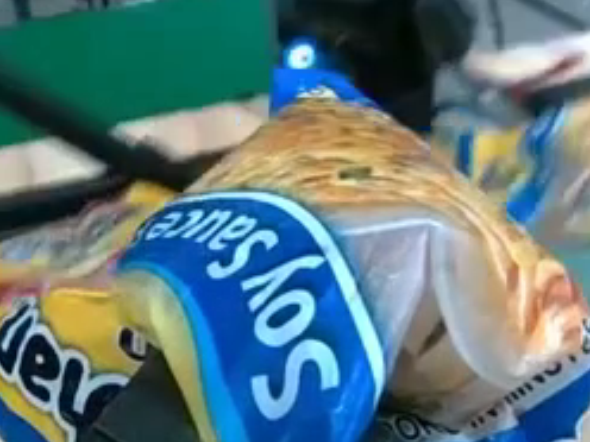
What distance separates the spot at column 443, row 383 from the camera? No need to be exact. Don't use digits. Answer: ninety-seven millimetres
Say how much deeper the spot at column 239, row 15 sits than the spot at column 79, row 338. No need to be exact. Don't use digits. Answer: one thousand one hundred eighty millimetres
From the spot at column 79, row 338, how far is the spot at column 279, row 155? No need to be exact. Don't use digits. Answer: thirty-seven millimetres
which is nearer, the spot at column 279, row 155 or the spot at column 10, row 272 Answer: the spot at column 279, row 155
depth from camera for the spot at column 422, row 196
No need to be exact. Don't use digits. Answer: ninety-eight millimetres
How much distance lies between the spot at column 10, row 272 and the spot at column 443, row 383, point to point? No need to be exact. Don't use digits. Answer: three hundred forty-seven millimetres
